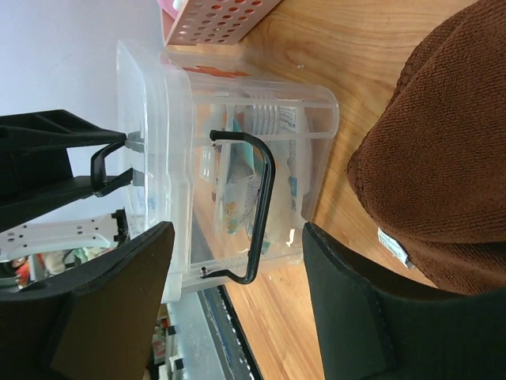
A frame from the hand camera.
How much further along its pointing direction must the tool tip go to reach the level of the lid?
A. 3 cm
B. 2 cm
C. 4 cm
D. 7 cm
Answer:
C.
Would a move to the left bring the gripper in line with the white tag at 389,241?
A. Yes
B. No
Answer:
B.
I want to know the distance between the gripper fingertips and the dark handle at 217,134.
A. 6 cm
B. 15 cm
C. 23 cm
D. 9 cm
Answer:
A.
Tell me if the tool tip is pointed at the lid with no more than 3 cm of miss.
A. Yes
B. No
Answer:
B.
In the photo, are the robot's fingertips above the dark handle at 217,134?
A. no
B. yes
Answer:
A.
